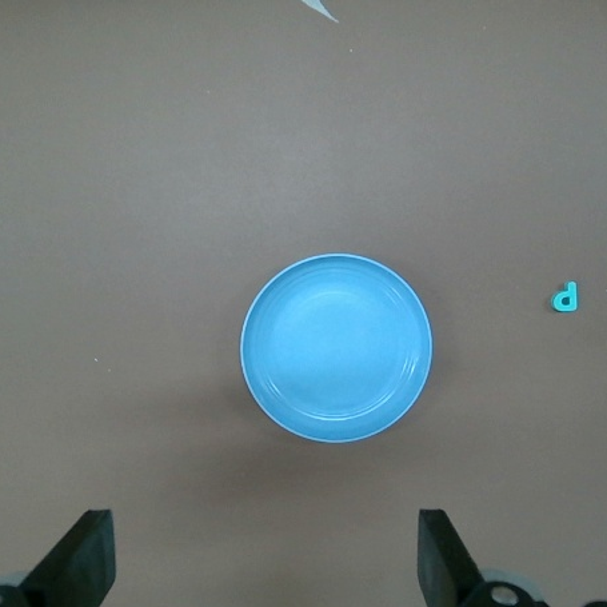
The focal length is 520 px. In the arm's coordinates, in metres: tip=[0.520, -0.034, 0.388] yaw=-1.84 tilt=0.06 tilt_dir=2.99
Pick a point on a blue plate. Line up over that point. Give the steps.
Blue plate: pixel (338, 346)
Going straight down, the gripper lands at: (288, 330)
Offset right in the image ~ 0.053 m
Offset up in the image ~ -0.019 m
Image right, in the arm's axes = (cos(yaw), sin(yaw)) = (cos(-1.84), sin(-1.84)) = (-0.266, -0.964)
Image up, in the arm's axes = (-sin(yaw), cos(yaw)) = (0.964, -0.266)
Move = offset right * image right + offset up * image up = 0.053 * (-0.266, -0.964) + (-0.019) * (0.964, -0.266) = (-0.032, -0.046) m
Goal = tip + move = (0.520, -0.034) + (-0.032, -0.046) = (0.488, -0.080) m
Distance to move = sqrt((-0.032)**2 + (-0.046)**2) = 0.056 m
Lined up to begin with (within 0.02 m)? 0.056 >= 0.02, so no
